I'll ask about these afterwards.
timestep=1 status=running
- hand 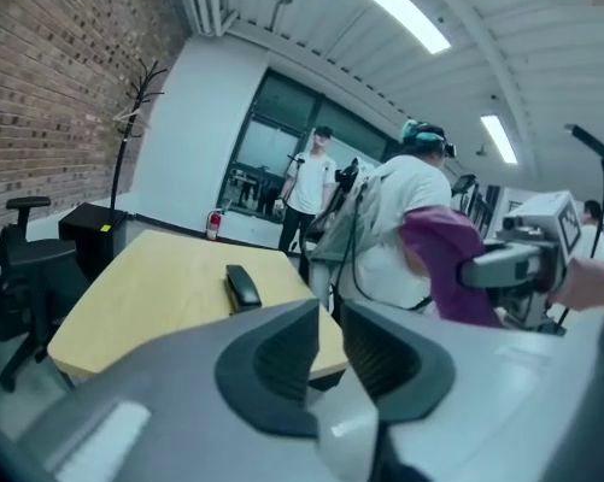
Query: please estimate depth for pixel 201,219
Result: 2.32m
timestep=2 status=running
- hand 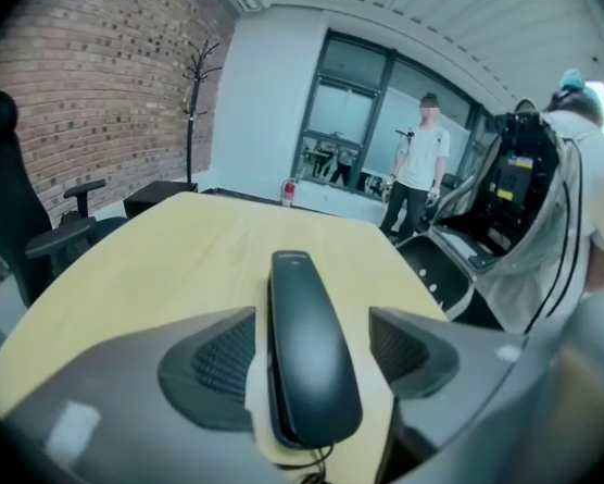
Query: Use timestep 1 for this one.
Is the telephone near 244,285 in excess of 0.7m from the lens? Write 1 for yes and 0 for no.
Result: 0
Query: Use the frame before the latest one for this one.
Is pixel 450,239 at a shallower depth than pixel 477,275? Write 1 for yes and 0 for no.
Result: 0
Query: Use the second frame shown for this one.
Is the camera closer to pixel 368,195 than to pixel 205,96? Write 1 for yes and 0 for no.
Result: 0
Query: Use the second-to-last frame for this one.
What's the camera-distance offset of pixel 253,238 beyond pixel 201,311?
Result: 2.31m
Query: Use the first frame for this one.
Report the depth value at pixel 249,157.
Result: 2.45m
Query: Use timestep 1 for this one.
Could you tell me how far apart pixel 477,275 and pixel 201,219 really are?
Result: 2.68m
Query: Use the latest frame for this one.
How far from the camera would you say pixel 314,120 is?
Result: 1.89m
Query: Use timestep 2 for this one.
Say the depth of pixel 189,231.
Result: 0.27m
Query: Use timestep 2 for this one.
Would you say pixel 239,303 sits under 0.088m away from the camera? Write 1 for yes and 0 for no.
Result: 0
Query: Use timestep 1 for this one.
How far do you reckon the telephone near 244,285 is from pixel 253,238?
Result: 2.36m
